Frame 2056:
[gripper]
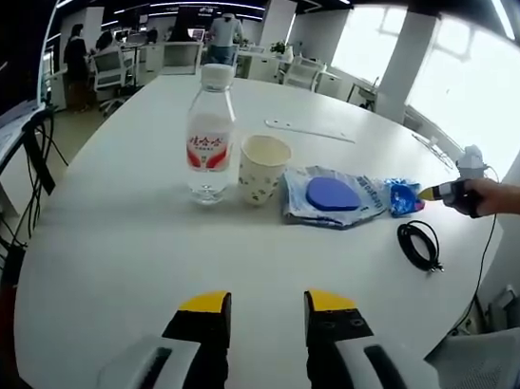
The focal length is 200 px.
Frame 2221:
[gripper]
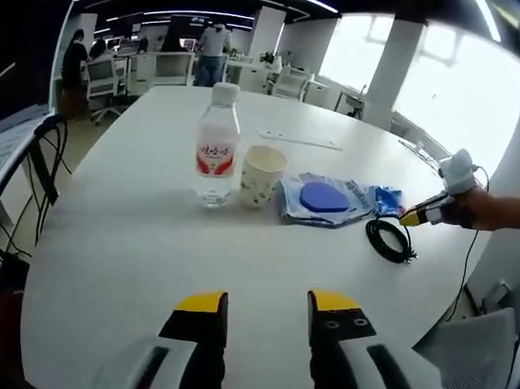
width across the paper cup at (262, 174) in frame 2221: 5 centimetres
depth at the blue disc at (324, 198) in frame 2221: 36 centimetres
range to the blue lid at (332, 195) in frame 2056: 32 centimetres
